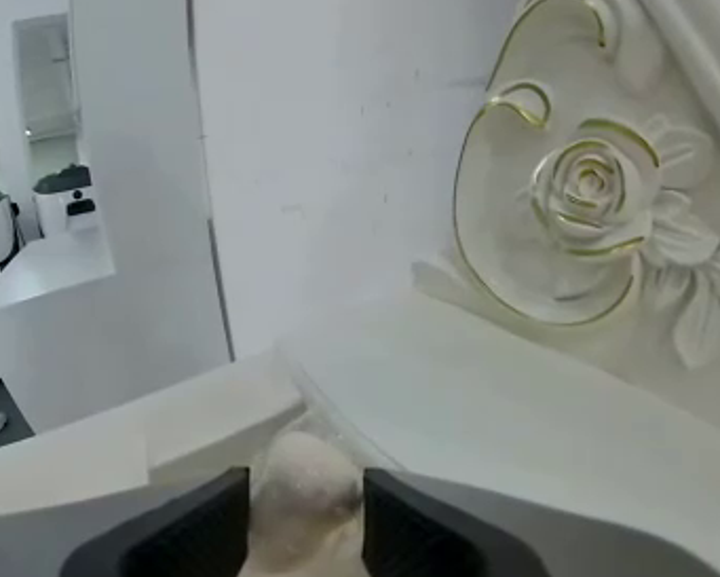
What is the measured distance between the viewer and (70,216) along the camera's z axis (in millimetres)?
1352

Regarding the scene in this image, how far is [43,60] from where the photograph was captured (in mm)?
1750

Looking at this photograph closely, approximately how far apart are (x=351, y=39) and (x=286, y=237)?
288 millimetres

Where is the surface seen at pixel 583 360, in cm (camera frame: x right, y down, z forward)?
(13.3, 4.0, 17.3)

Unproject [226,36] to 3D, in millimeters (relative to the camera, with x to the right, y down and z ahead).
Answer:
(-213, -449, 454)

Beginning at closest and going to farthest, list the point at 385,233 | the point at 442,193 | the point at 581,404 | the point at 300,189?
the point at 581,404 < the point at 442,193 < the point at 385,233 < the point at 300,189

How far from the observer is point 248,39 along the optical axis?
0.410 m

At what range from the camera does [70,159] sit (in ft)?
7.662

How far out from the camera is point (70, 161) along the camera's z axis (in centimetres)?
234.6

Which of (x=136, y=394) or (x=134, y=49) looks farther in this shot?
(x=136, y=394)

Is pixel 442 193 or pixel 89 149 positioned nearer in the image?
pixel 442 193

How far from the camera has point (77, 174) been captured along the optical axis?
4.319ft

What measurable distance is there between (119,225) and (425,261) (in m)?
0.663

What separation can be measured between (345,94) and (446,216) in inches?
6.79

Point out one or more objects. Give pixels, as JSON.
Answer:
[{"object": "rose ornament", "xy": [592, 197]}]

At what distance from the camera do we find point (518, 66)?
0.515ft

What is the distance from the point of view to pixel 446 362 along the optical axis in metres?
0.189

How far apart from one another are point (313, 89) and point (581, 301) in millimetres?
347
